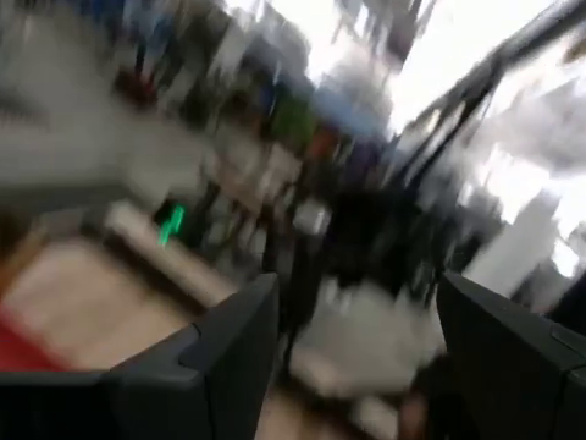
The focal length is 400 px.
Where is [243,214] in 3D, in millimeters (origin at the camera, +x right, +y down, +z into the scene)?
(-214, -25, 1775)

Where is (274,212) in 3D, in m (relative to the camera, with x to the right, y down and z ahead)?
(-0.082, -0.037, 1.820)

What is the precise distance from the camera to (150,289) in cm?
72.2

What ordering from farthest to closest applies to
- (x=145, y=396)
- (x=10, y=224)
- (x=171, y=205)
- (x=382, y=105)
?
(x=382, y=105) → (x=171, y=205) → (x=10, y=224) → (x=145, y=396)

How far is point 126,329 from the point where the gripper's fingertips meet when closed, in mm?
580

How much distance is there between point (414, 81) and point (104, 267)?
374.7cm

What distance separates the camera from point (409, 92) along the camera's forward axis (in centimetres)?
383.0

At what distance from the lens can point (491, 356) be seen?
0.076 meters

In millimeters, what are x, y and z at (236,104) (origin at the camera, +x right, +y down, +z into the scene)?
(-632, -1308, 4552)

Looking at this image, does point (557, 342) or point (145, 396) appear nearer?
point (145, 396)

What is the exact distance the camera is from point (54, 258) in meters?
0.637

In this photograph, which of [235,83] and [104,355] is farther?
[235,83]

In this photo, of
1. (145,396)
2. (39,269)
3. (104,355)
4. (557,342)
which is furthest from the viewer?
(39,269)

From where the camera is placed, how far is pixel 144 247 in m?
0.799

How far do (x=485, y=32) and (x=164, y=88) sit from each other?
3449 millimetres

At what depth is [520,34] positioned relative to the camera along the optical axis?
204.9 centimetres

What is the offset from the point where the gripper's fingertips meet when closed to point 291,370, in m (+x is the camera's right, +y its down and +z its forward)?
(-0.022, 0.263, 0.633)

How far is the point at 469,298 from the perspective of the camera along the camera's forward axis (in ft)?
0.278

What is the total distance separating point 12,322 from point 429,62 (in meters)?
4.011

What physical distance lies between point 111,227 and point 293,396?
46.1 centimetres

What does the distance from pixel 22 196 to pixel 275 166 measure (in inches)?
55.32

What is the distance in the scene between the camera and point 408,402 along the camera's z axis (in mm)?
718

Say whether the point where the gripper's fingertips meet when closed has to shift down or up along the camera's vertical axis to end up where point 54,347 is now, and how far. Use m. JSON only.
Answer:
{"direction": "down", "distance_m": 0.135}

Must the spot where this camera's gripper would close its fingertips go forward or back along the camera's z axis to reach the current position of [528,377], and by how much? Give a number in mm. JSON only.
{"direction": "back", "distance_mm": 44}

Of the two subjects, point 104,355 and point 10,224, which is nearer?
point 10,224

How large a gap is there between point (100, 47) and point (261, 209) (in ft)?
13.234

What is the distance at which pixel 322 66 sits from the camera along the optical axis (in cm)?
418.7
